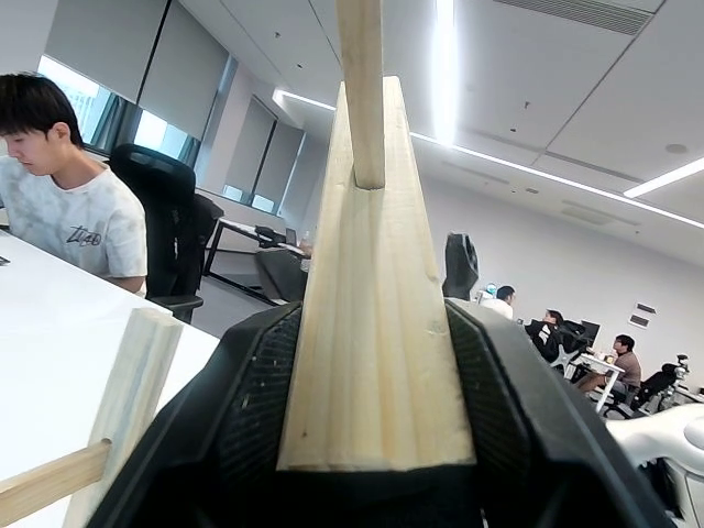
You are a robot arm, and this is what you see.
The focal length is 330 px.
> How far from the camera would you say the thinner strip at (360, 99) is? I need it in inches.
3.7 inches
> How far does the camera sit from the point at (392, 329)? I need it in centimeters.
8.6 centimeters
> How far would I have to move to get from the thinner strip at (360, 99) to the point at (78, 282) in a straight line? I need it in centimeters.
99.7 centimeters
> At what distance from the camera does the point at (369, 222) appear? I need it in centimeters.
11.3 centimeters
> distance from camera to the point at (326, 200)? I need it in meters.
0.119 meters
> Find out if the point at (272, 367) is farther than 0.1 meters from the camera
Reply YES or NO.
NO
